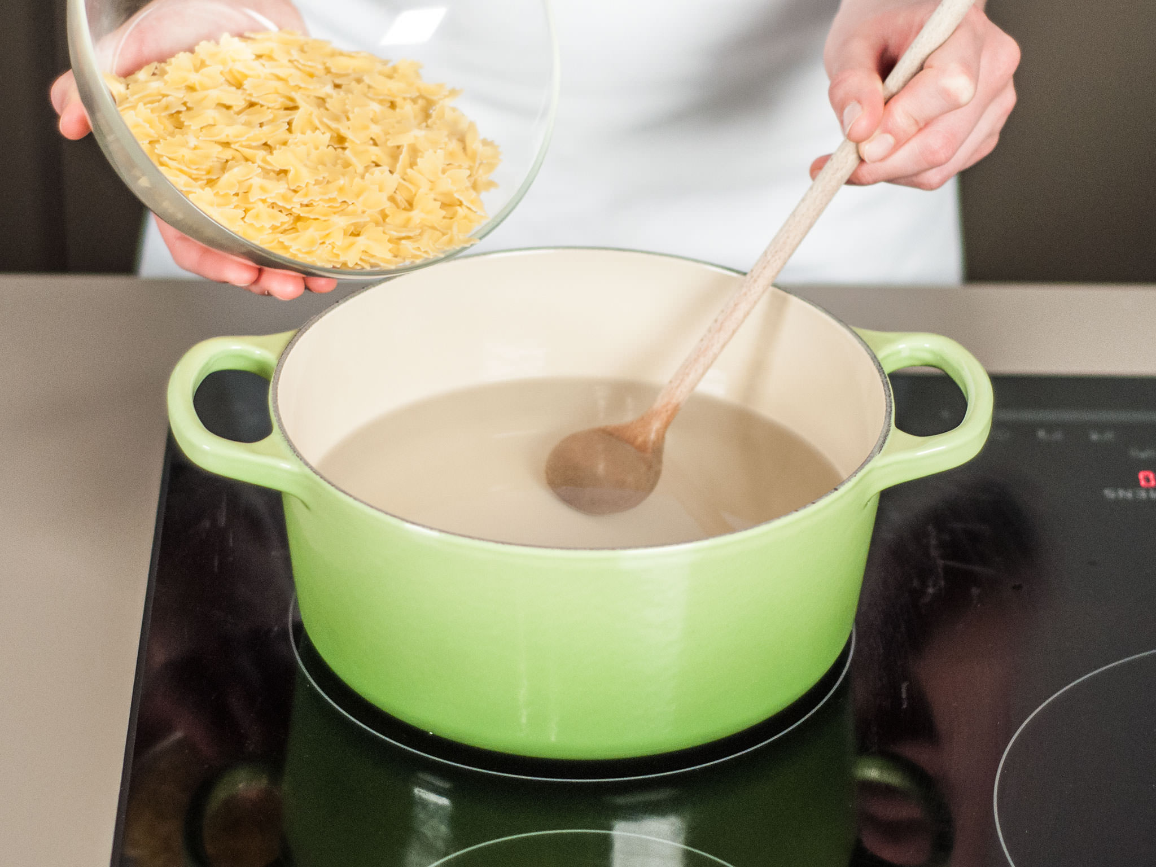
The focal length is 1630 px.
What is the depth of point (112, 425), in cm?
84.4
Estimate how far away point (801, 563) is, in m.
0.61
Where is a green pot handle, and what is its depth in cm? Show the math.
Location: (229, 451)
Edge pixels: (201, 342), (305, 502)
Apparent size = √((305 - 201)² + (502 - 342)²) = 191 px
True size ≈ 7.4 cm
Depth = focal length × true size / apparent size = 1630 × 7.4 / 191 = 63.2 cm
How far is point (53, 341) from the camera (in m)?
0.92
